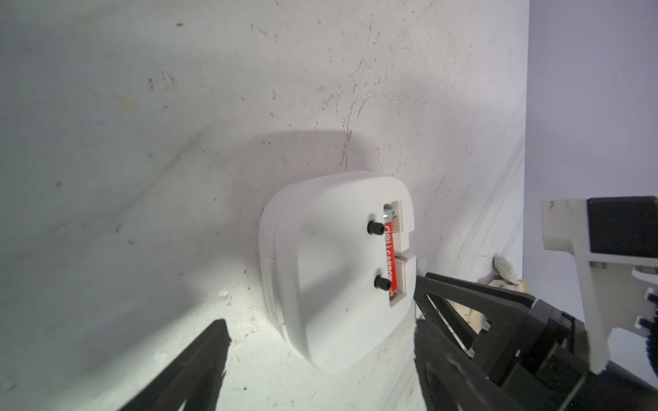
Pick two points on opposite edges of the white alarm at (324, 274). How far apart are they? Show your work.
Physical size ≈ 9.6 cm
Opposite edges: (261, 281), (416, 264)
Size in the image = √((416 − 261)² + (281 − 264)²) = 156 px
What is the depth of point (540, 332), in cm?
14.3
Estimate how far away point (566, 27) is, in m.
0.43
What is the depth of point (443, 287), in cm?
18.7
